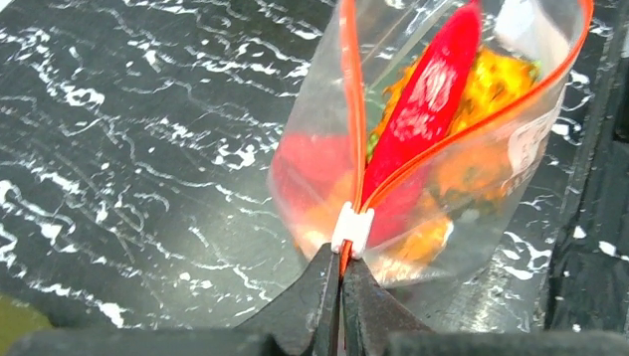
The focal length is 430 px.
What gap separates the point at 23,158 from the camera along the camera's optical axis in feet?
1.540

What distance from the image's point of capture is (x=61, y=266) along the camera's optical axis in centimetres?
41.2

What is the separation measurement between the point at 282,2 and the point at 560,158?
1.255 feet

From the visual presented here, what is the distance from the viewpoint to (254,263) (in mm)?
404

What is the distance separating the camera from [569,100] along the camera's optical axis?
47.1 cm

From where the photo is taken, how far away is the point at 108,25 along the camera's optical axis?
555 millimetres

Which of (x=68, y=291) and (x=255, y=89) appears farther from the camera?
(x=255, y=89)

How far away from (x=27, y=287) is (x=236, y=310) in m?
0.194

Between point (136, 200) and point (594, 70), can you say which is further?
point (594, 70)

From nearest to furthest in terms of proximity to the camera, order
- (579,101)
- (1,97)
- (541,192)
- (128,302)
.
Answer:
1. (128,302)
2. (541,192)
3. (579,101)
4. (1,97)

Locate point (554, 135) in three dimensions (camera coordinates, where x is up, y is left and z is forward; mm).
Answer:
(46, -261, 450)

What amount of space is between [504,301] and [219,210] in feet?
0.929

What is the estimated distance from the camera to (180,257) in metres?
0.410

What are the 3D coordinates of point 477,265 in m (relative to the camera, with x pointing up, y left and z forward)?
(-0.082, -0.153, 0.389)

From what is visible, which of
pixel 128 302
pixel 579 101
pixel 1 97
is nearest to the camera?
pixel 128 302

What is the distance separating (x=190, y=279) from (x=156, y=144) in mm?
156

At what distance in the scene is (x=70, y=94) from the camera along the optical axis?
507 millimetres

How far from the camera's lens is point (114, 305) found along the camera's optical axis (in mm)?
392

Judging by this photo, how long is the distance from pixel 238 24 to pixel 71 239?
0.309m

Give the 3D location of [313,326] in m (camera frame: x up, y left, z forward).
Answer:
(-0.029, 0.000, 0.082)

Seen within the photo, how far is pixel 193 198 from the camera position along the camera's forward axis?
1.437 feet

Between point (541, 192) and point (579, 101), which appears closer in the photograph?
point (541, 192)

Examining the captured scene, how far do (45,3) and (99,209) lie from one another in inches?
12.37
